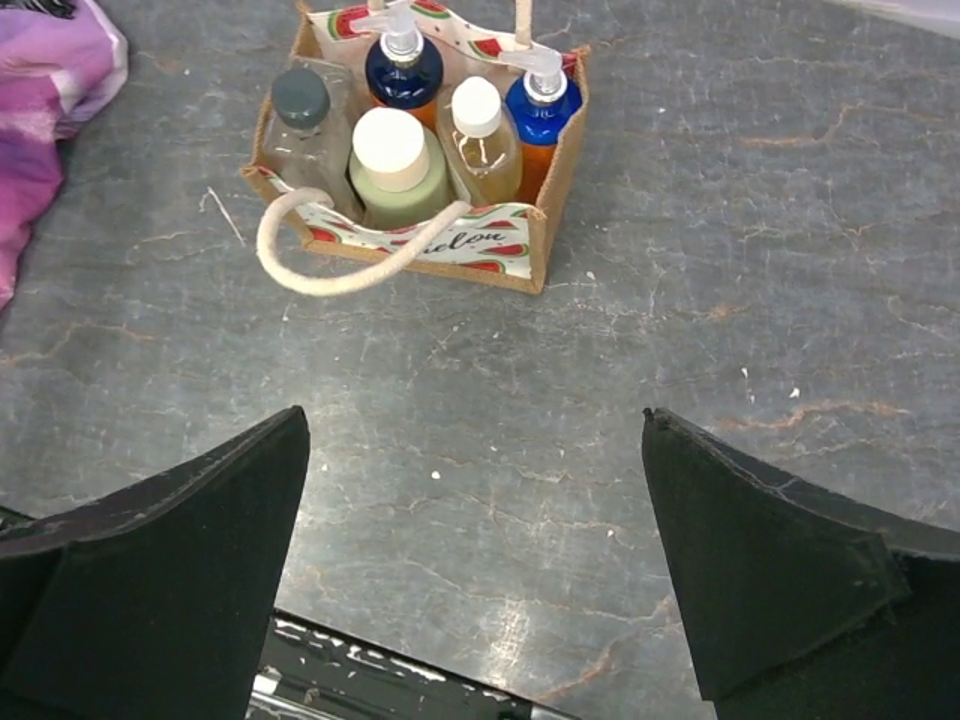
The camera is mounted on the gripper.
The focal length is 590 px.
In the real scene, the white-capped beige bottle at column 474, row 126 and the bag at column 498, row 243 are separated by 112 millimetres, point to point.
The direct distance between the dark cap at column 297, row 93 and the cream-capped bottle at column 398, row 165 works out to 75 millimetres.
The maximum extent of the white-capped beige bottle at column 474, row 126 is roughly 80 millimetres.
The estimated depth of the cream-capped bottle at column 398, row 165 from the camera is 382 millimetres.
The dark cap is roughly 34 millimetres across.
In this photo, of the bag and the white-capped beige bottle at column 474, row 126, the one closer to the camera is the white-capped beige bottle.
From the image, the width of the white-capped beige bottle at column 474, row 126 is estimated at 48 millimetres.
